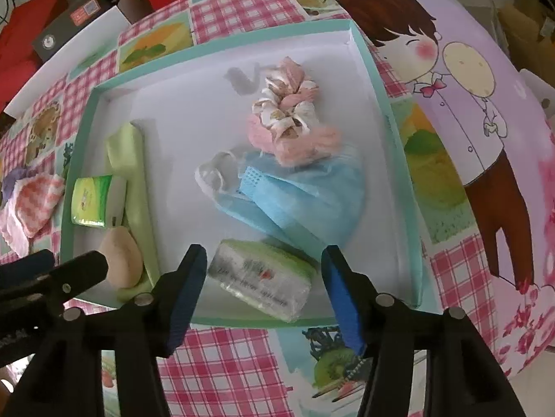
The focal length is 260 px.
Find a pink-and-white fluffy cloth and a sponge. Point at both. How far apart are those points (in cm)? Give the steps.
Pink-and-white fluffy cloth: pixel (285, 127), depth: about 15.6 cm
Sponge: pixel (262, 275), depth: about 10.7 cm
Gap in the image plane: about 7.5 cm
Depth gap = 15.6 - 10.7 = 4.9 cm
Distance = sqrt(gap in the image plane^2 + depth gap^2) = sqrt(7.5^2 + 4.9^2) = 9.0 cm
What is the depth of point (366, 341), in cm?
6.1
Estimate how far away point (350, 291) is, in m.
0.080
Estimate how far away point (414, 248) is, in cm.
12.9
